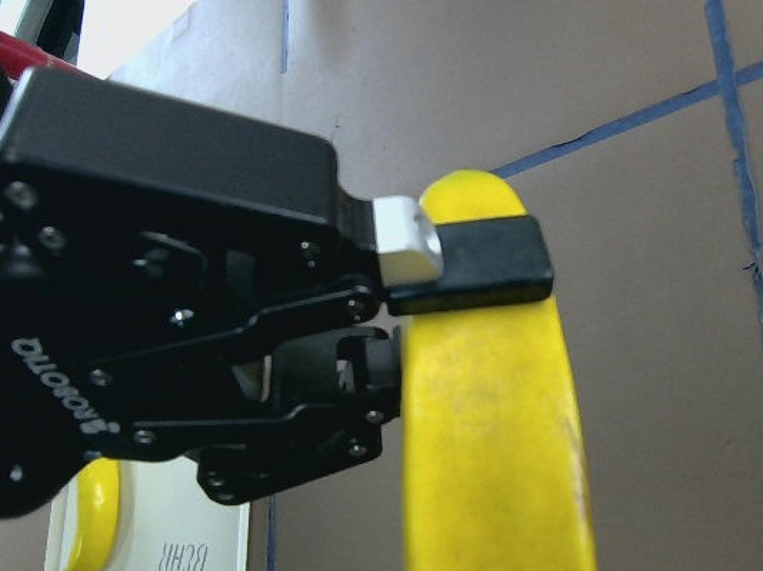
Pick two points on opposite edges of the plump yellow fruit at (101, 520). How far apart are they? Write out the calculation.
Physical span: about 4.0 cm
Edges: (78, 517), (117, 523)
Span in pixels = sqrt((117 - 78)^2 + (523 - 517)^2) = 39 px
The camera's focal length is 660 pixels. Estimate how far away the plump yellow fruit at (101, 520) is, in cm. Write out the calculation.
Depth = focal length * physical span / span in pixels = 660 * 4.0 / 39 = 67.7 cm
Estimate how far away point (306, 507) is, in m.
0.531
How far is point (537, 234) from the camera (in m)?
0.150
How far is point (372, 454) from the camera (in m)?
0.193
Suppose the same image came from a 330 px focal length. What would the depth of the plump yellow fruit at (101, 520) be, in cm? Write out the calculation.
Depth = focal length * physical span / span in pixels = 330 * 4.0 / 39 = 33.8 cm
